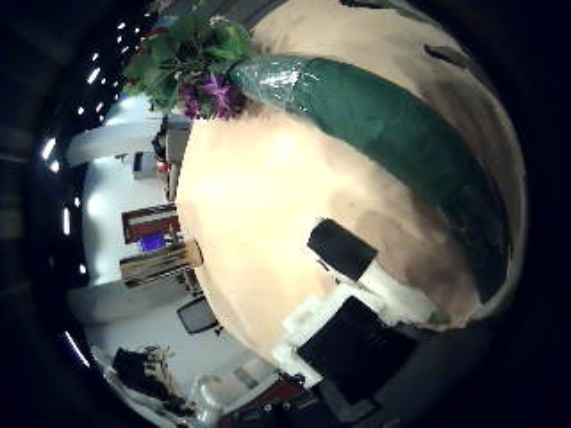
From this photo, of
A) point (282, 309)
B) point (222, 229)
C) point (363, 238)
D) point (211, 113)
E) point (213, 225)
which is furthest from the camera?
point (213, 225)

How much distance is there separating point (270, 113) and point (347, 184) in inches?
4.48

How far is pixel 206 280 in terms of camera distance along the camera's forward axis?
18.59 inches

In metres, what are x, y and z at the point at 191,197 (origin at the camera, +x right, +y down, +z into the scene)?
(-0.284, -0.044, 0.379)

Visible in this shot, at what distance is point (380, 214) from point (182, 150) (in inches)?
131.42

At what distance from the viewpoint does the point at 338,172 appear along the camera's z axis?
97mm

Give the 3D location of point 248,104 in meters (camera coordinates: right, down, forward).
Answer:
(-0.044, -0.145, 0.150)

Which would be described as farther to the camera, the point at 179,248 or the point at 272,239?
the point at 179,248

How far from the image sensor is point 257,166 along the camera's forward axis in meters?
0.155

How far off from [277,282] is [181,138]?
3509 millimetres

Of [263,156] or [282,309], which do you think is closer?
[263,156]

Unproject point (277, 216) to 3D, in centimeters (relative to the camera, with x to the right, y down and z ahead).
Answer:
(-0.4, 0.6, 14.7)

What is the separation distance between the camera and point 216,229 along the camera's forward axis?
270mm

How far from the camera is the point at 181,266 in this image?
0.353 m

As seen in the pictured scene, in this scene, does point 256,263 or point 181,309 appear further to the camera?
point 181,309

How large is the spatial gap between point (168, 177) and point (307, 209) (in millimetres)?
5057

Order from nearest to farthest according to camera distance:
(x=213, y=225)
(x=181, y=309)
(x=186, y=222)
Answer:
(x=213, y=225), (x=186, y=222), (x=181, y=309)

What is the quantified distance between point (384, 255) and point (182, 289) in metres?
3.165

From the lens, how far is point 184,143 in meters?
2.354

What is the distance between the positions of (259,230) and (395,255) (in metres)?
0.146

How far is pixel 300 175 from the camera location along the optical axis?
12.0 cm

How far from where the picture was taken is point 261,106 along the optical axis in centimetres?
13.7

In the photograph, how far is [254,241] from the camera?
0.183m
